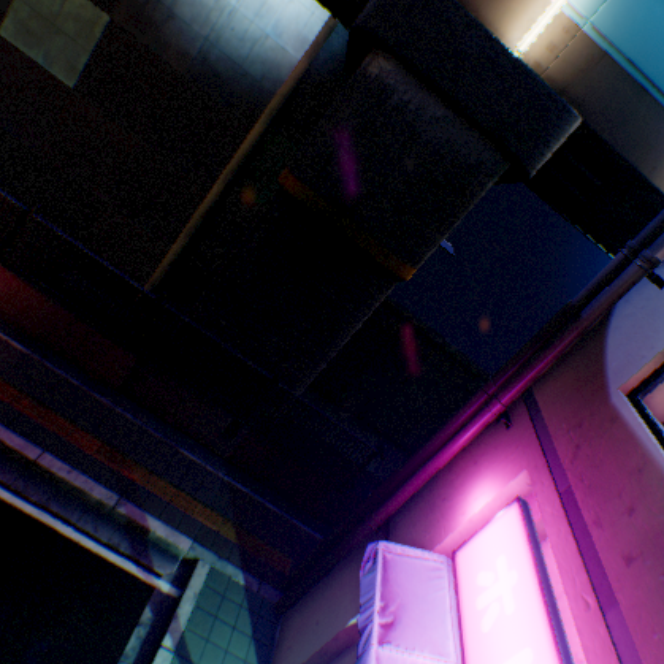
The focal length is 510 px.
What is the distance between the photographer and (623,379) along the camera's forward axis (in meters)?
5.19

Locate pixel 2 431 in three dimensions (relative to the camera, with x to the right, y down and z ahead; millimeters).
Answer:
(-4957, 1433, 8586)

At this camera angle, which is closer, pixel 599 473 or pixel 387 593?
pixel 599 473

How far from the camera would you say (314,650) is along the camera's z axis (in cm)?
766

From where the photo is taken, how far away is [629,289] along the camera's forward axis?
18.3 ft

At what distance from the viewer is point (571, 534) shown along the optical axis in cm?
473

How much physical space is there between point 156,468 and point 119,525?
111 cm

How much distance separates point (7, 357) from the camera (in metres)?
9.51

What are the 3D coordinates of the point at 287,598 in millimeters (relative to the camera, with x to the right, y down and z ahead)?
(-611, 4057, 8598)

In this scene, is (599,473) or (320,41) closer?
(599,473)

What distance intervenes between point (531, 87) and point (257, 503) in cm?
928

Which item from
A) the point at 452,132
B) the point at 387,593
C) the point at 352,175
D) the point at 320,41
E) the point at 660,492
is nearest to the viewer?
the point at 660,492

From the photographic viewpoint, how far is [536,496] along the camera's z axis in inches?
213

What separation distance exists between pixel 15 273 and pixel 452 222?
7.96 meters

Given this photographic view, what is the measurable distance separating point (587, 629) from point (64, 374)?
9127 mm

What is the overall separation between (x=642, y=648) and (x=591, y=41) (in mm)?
9196

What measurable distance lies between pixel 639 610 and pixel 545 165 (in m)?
11.0

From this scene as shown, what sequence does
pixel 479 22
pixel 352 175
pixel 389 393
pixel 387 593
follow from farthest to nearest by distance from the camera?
pixel 389 393 > pixel 352 175 > pixel 479 22 > pixel 387 593

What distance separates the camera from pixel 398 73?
8388 millimetres

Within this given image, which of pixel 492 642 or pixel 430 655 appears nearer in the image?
pixel 492 642

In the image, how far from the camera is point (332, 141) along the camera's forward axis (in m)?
9.12

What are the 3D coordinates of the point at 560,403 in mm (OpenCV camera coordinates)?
(2728, 819, 5901)

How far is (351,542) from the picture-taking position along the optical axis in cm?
788
